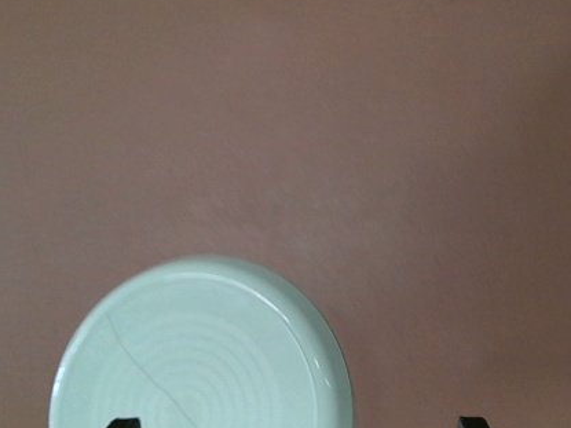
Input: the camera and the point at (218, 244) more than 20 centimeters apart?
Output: yes
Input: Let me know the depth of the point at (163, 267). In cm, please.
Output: Roughly 30.8 centimeters from the viewpoint.
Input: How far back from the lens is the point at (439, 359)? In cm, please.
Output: Depth: 28.2 centimeters.
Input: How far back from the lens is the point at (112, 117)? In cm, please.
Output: It's 37.1 centimeters away.
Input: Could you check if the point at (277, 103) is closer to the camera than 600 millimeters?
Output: yes
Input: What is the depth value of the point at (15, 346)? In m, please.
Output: The depth is 0.356 meters.
